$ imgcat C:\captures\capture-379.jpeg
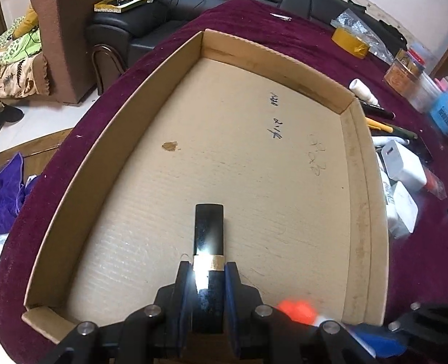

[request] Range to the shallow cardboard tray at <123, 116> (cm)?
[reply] Around 13.6 cm
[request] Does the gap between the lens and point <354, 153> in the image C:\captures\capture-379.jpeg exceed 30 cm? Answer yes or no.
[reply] No
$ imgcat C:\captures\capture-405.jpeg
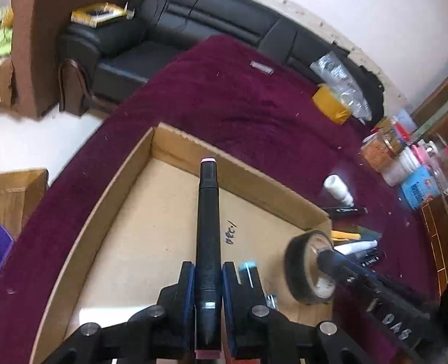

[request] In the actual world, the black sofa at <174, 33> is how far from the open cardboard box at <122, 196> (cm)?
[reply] Around 131.4 cm
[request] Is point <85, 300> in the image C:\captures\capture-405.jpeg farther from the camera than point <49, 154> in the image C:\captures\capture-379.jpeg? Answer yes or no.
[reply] No
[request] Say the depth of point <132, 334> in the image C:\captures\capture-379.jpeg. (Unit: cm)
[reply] Around 5.7 cm
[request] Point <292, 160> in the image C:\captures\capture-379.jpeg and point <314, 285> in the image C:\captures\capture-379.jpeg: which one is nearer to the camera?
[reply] Point <314, 285> in the image C:\captures\capture-379.jpeg
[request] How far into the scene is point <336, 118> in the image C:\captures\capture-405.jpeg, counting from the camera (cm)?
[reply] Around 50.1 cm
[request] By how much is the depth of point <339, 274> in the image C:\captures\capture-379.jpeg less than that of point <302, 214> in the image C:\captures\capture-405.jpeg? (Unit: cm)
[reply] 8.1 cm
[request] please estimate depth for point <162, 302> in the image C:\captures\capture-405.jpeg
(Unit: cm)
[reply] Around 8.2 cm
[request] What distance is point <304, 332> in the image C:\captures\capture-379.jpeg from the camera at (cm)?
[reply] Around 6.4 cm
